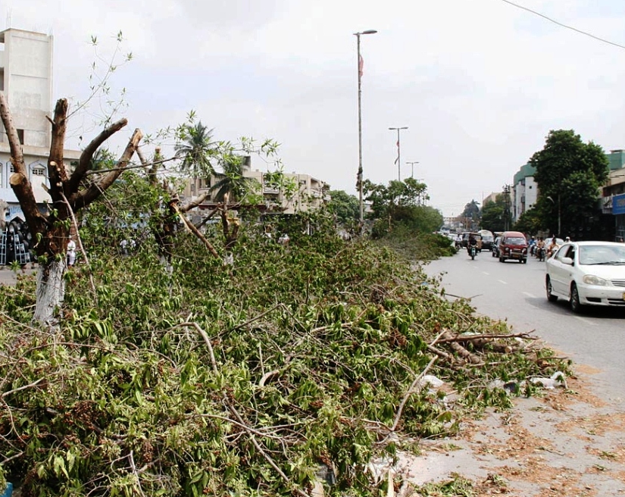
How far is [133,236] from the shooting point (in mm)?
9069

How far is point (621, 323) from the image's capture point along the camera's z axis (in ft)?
44.3

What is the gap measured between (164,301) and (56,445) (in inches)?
88.7

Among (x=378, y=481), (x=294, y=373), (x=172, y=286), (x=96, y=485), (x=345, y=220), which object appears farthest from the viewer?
(x=345, y=220)

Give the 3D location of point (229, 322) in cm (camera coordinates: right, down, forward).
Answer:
(-76, 68, 627)

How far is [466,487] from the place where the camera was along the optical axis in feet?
16.0

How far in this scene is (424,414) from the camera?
246 inches

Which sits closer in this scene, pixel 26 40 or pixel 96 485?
pixel 96 485

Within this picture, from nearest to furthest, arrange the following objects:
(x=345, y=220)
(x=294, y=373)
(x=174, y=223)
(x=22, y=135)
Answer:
(x=294, y=373) < (x=174, y=223) < (x=345, y=220) < (x=22, y=135)

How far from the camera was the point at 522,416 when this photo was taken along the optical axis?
679cm

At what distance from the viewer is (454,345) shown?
8.31 meters

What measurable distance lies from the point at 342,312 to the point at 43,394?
10.9 feet

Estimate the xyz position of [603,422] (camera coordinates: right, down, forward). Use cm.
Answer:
(277, 166, 649)

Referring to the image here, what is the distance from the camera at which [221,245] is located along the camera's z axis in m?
10.8

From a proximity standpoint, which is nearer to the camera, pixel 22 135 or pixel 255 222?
pixel 255 222

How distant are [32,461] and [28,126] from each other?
4574 centimetres

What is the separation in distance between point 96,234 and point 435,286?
5479 mm

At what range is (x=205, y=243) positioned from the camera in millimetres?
9720

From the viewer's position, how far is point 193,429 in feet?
12.8

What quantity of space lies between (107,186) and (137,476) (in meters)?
4.40

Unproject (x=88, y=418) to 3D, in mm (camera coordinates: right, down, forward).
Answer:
(-1321, 1002, 4025)

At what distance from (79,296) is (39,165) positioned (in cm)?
3962

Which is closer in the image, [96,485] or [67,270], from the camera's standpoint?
[96,485]
